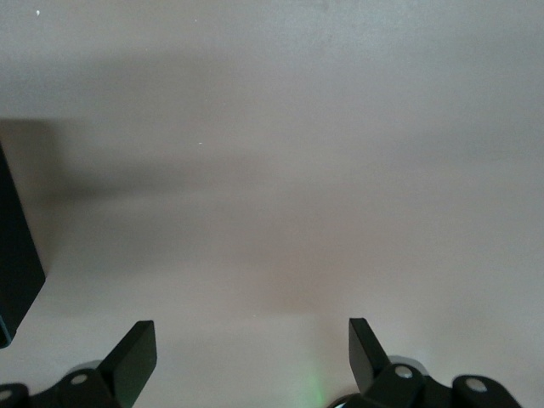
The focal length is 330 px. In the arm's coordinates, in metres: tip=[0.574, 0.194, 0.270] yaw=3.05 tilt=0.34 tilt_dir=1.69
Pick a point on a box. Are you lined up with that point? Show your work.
Box: at (18, 247)
Spot straight below the gripper: (245, 159)
Gap right in the picture ≈ -0.272 m
Gap up in the picture ≈ -0.083 m
Picture right, in the arm's axes = (cos(yaw), sin(yaw)) = (cos(3.05), sin(3.05)) = (-0.996, 0.091)
Picture up, in the arm's axes = (-sin(yaw), cos(yaw)) = (-0.091, -0.996)
Move = gap right · picture right + gap up · picture up = -0.272 · (-0.996, 0.091) + (-0.083) · (-0.091, -0.996) = (0.278, 0.058) m
Target = tip + move = (0.574, 0.194) + (0.278, 0.058) = (0.852, 0.252) m
Distance to move = √(0.278² + 0.058²) = 0.284 m
Lined up (within 0.02 m)? 0.284 ≥ 0.02, so no
